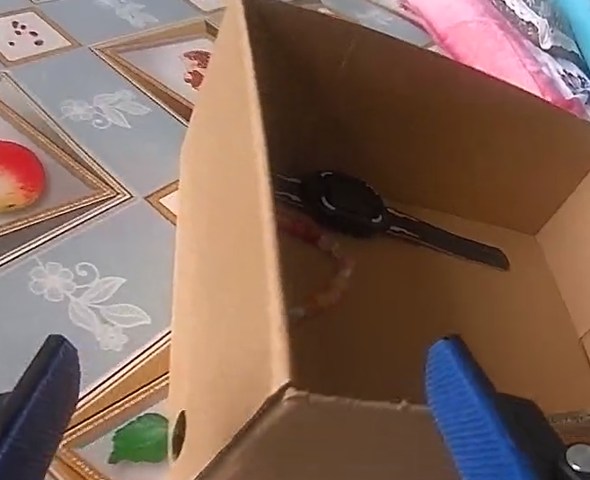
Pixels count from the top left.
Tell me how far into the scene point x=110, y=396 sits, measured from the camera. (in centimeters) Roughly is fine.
21cm
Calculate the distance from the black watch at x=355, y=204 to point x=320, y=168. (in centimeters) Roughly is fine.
3cm
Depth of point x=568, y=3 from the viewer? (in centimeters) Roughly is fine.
79cm
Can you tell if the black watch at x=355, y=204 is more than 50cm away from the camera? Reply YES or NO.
NO
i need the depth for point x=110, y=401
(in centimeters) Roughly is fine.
21cm
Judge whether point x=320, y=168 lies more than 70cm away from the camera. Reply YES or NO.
NO
